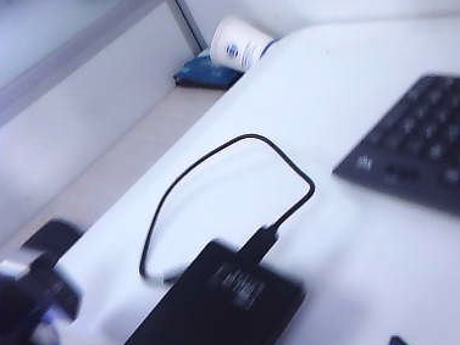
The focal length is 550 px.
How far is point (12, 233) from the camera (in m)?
0.75
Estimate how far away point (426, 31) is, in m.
0.60
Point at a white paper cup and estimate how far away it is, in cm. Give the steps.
Position in the image: (238, 46)
Edges: (226, 66), (250, 25)
Span in pixels = √((250 − 226)² + (66 − 25)²) = 48 px
Actual span ≈ 6.6 cm
Distance = focal length × actual span ÷ span in pixels = 550 × 6.6 ÷ 48 = 75.6 cm
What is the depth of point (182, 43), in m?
0.92
